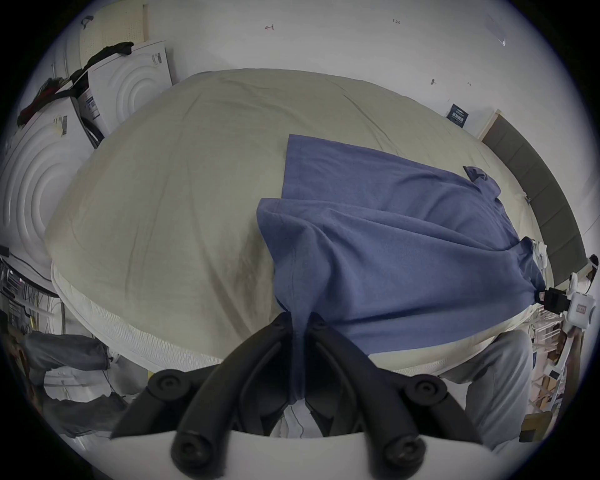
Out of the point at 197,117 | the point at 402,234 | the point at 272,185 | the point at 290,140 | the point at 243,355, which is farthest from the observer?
the point at 197,117

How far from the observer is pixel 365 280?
149mm

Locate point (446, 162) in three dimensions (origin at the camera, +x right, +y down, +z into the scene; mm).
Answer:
(363, -197, 315)

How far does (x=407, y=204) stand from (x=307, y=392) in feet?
0.786

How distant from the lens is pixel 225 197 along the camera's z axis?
19.3 cm

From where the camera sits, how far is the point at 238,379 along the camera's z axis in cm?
4.9

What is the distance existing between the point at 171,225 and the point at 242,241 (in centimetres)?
9.4

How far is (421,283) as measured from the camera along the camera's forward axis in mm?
155

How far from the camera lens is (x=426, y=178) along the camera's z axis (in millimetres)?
248

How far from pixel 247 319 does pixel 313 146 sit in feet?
0.812

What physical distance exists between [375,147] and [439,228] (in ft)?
0.606

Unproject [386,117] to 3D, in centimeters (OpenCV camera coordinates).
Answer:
(23.4, -33.6, 36.9)

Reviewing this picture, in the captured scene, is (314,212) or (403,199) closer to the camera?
(314,212)

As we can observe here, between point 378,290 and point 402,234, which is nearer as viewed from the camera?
point 378,290

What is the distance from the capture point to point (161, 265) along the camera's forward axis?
5.84 inches

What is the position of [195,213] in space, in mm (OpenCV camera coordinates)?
(-120, -32, 180)

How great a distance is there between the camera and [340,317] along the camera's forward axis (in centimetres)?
13.2

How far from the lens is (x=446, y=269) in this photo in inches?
6.40

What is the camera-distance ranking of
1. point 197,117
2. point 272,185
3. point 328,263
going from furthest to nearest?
1. point 197,117
2. point 272,185
3. point 328,263

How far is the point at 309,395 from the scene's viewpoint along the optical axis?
0.073m

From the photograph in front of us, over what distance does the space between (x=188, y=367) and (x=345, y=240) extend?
7.42 inches

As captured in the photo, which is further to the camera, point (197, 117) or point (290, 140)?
point (197, 117)

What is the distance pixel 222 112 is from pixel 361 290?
41.8 centimetres
